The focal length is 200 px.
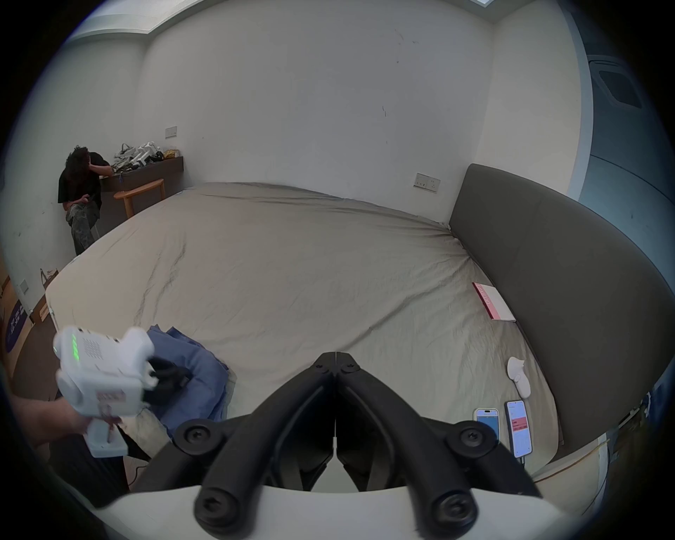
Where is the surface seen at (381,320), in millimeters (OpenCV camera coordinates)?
(114, 128, 496)

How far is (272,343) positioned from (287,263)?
0.29 metres

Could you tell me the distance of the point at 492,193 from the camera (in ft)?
2.58

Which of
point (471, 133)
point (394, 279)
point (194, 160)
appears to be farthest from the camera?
point (194, 160)

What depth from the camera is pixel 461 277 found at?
742 mm

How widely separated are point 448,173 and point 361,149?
1.996 feet

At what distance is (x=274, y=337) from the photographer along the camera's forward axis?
404mm

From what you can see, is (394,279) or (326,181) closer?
(394,279)

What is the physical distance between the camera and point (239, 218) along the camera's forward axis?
0.84m

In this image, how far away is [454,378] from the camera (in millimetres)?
373

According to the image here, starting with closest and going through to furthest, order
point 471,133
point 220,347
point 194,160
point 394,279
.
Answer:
point 220,347 → point 394,279 → point 471,133 → point 194,160

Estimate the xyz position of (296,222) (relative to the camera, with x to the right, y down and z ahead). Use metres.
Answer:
(-0.186, -0.220, 0.886)

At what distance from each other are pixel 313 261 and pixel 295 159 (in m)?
0.93

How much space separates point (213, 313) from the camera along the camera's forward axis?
0.41 metres

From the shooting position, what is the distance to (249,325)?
16.30 inches

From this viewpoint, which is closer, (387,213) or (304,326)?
(304,326)

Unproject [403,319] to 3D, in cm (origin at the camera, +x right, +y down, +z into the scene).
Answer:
(17.9, 13.2, 51.0)

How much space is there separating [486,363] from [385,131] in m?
1.30

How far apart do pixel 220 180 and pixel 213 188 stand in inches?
7.97

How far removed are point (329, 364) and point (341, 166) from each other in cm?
133.6

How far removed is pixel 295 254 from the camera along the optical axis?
0.67 meters

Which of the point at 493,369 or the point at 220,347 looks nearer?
the point at 220,347

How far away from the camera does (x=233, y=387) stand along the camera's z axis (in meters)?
0.29
